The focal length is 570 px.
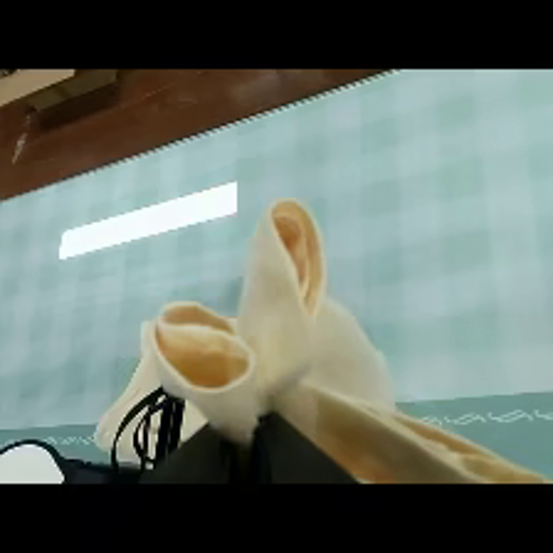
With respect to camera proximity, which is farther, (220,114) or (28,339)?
(220,114)

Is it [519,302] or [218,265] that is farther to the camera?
[218,265]

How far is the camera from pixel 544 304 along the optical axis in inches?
18.37

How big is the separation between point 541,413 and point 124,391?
42.3 cm

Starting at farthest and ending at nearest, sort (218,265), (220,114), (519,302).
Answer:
(220,114)
(218,265)
(519,302)

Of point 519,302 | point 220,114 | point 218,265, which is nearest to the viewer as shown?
point 519,302

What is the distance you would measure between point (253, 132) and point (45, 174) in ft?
4.58

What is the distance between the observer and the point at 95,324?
713mm

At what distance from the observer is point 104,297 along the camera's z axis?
72.2cm

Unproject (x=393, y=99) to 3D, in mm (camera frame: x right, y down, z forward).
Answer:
(166, -225, 612)

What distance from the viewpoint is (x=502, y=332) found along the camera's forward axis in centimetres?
47.5

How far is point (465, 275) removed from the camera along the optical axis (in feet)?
1.66

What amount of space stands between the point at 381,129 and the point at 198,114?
3.704 ft

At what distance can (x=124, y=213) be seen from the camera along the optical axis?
756 mm

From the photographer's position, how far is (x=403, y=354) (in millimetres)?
509

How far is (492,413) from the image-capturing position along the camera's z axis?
45.6cm

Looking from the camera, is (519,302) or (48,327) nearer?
(519,302)

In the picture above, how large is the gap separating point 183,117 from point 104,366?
3.828 feet

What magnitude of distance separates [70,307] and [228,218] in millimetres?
248

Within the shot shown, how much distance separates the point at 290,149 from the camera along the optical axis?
65.5 centimetres

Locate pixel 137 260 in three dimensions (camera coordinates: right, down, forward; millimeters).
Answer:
(-130, -60, 716)

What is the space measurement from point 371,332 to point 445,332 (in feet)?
0.22

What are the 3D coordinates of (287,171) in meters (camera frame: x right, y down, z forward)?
(0.054, -0.155, 0.645)
